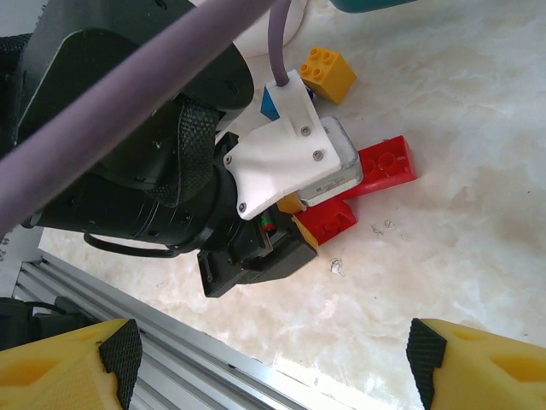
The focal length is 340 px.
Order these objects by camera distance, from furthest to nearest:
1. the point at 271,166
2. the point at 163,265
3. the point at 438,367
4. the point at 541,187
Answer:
the point at 163,265 → the point at 541,187 → the point at 271,166 → the point at 438,367

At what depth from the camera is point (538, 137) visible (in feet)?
0.734

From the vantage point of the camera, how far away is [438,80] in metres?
0.272

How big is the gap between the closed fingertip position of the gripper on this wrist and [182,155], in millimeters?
77

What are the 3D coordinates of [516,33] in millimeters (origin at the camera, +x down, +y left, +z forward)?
(-129, -180, 246)

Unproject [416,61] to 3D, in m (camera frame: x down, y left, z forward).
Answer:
(-0.126, -0.124, 0.287)

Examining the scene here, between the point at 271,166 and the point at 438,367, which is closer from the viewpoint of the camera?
the point at 438,367

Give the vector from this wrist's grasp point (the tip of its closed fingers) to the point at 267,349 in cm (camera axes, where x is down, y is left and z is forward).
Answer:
(9.5, 0.6, 21.5)

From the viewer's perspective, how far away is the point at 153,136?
0.122 m

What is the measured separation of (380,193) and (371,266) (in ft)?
0.198

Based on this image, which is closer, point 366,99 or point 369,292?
point 369,292

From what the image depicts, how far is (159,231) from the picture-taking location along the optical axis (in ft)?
0.594

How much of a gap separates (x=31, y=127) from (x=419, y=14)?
31.6 centimetres

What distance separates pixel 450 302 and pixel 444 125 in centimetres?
13.5

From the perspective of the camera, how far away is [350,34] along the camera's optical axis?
334 millimetres

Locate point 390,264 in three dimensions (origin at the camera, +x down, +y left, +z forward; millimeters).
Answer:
(44, -92, 262)

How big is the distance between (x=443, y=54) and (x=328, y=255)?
19.3 centimetres

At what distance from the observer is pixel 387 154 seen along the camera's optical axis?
0.850 ft

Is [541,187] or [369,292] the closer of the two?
[541,187]

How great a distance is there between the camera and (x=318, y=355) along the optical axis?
0.279 m

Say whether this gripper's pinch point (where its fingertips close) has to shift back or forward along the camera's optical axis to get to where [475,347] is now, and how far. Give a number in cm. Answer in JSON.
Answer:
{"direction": "back", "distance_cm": 2.1}

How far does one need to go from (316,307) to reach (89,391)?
0.239m

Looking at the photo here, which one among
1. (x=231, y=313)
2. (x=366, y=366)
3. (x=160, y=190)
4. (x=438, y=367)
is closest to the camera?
(x=438, y=367)

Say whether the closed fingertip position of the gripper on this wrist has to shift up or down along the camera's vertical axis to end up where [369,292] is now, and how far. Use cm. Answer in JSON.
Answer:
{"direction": "down", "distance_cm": 3.1}

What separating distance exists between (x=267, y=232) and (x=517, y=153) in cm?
18.1

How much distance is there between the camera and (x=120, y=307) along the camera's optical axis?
1.532 feet

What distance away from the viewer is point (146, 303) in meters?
0.426
